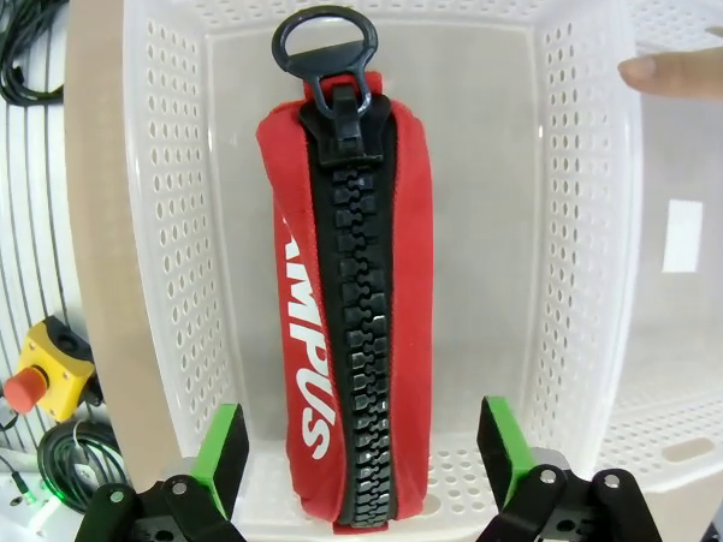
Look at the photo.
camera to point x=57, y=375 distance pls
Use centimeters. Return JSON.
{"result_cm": 34.3}
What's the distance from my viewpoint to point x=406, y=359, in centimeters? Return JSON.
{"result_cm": 17.1}
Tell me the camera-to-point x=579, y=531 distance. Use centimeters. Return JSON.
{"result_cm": 8.5}
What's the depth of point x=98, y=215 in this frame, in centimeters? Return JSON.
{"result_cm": 23.3}
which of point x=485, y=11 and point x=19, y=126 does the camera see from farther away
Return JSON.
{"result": "point x=19, y=126"}
